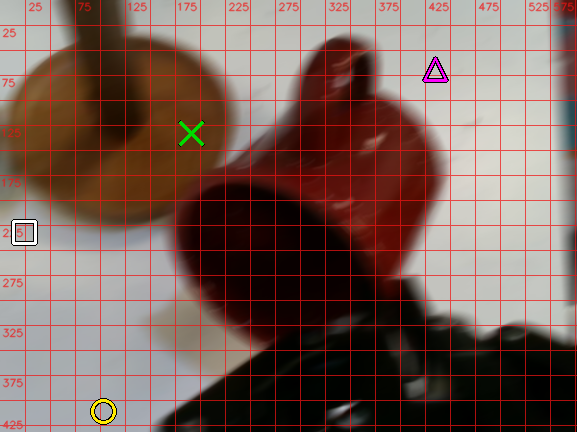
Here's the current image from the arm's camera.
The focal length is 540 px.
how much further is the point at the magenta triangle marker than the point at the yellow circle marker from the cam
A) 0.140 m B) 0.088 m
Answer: A
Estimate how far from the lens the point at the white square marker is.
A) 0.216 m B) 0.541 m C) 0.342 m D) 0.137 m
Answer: C
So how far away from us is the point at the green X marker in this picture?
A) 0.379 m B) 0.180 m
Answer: A
